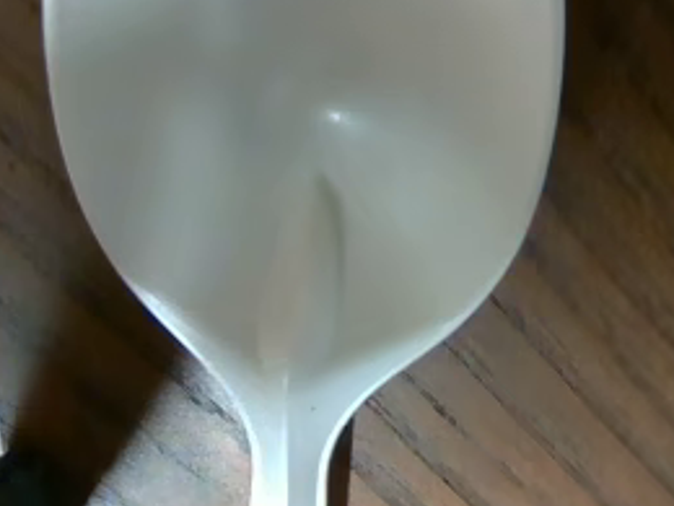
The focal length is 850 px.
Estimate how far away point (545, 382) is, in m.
0.09
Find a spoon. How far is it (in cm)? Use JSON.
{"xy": [304, 9], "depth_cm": 6.7}
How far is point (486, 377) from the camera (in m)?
0.09
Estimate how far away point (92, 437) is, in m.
0.09
